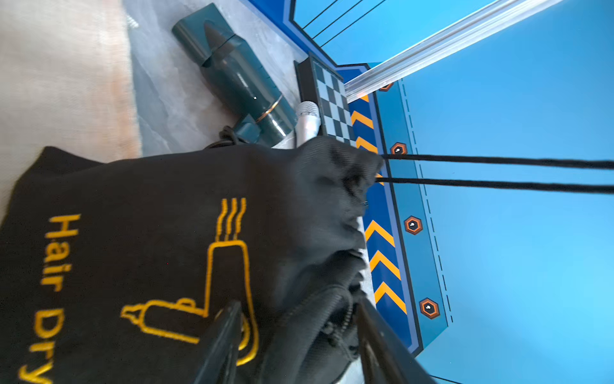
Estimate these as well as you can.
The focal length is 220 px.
Operator: Looking at the wrist feed, should the fingers be moved up or down to point at the black drawstring bag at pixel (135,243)?
Robot: up
Operator: Say whether the slim grey microphone is left of the gripper.
Robot: no
Operator: what depth is the slim grey microphone at
Report lengths in centimeters. Just the number.
Robot: 37.9
Operator: Should the jaws be shifted right to match up with the black drawstring bag?
Robot: no
Operator: How far ahead along the tool axis is the black drawstring bag from the TCP, in centimeters? Just the number.
Robot: 1.9
